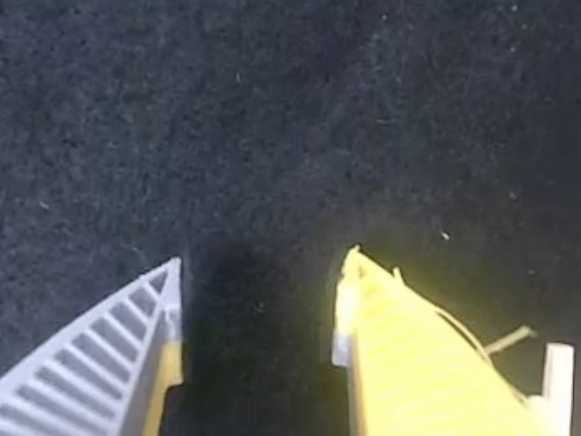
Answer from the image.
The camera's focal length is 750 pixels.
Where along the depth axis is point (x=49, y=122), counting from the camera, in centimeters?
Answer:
That's 13.5 centimeters.
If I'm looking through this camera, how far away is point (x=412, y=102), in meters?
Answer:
Around 0.137 meters.
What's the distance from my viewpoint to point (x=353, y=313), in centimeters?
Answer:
Depth: 12.0 centimeters.
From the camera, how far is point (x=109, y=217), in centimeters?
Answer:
It's 13.6 centimeters away.
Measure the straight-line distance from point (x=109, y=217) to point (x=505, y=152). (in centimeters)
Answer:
Approximately 7.4 centimeters.
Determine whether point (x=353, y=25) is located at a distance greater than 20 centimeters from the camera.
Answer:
no
